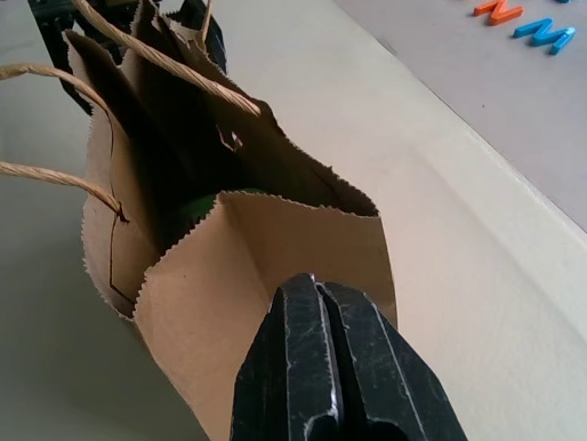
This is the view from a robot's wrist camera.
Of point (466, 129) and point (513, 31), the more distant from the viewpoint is point (513, 31).
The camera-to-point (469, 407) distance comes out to 22.5 centimetres.
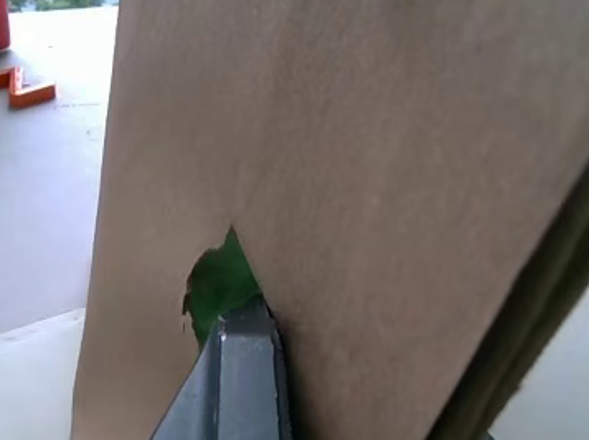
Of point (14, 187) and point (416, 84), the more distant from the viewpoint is point (14, 187).
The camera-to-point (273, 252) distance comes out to 9.0 centimetres.
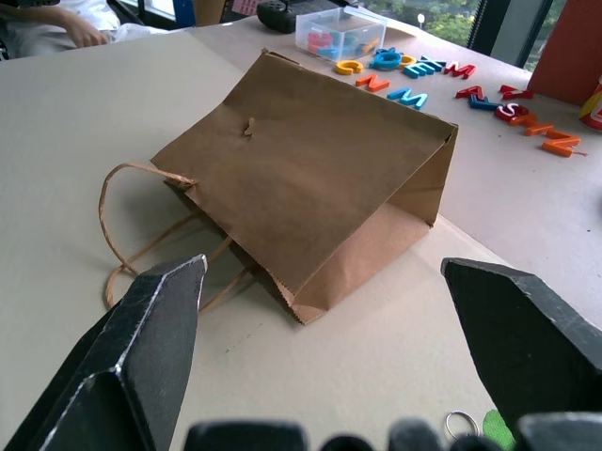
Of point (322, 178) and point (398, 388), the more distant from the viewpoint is point (322, 178).
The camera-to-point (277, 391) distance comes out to 21.4 centimetres.
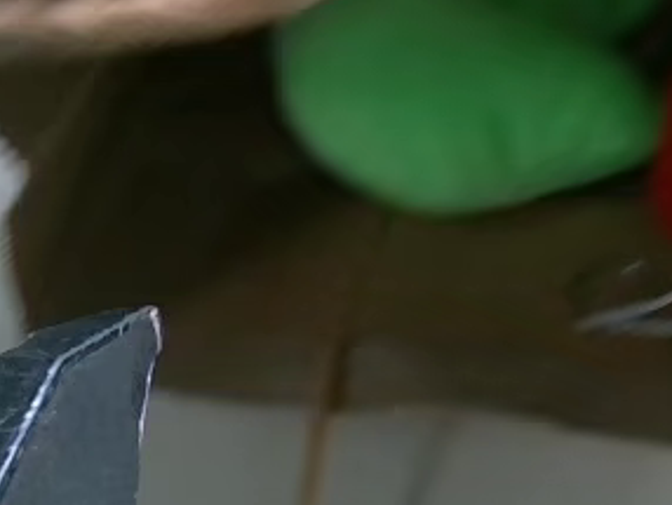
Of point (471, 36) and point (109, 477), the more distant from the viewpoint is point (471, 36).
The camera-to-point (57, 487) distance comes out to 7.2 centimetres.
